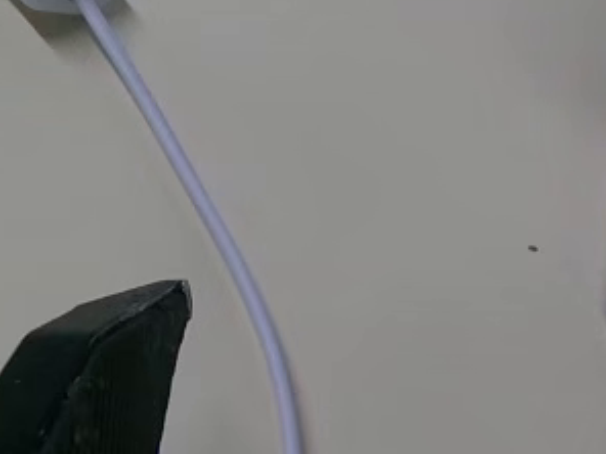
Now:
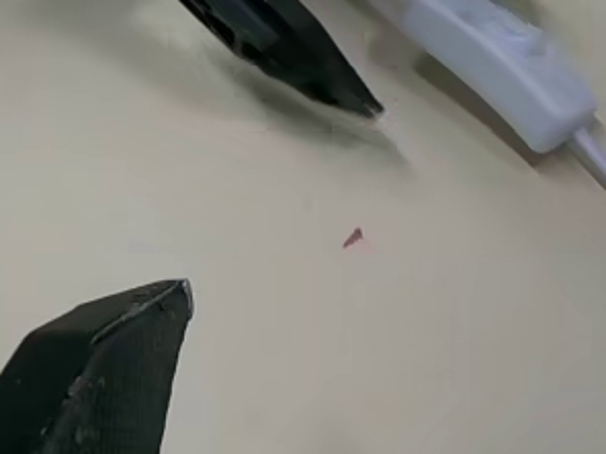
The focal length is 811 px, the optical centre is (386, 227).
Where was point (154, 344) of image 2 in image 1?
on the gripper
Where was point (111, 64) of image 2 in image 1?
out of view
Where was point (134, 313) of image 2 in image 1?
on the gripper
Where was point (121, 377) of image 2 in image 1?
on the gripper
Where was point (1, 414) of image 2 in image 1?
on the gripper
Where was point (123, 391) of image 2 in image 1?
on the gripper
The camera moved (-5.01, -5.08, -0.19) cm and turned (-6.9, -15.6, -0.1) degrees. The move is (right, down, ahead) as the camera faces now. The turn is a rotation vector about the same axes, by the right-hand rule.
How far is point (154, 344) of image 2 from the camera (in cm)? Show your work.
In image 1: it moves with the camera, so can't triangulate
Depth by eye ≈ 8.9 cm
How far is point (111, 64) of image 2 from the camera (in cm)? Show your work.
In image 1: out of view, so can't triangulate
Depth by eye ≈ 26.2 cm
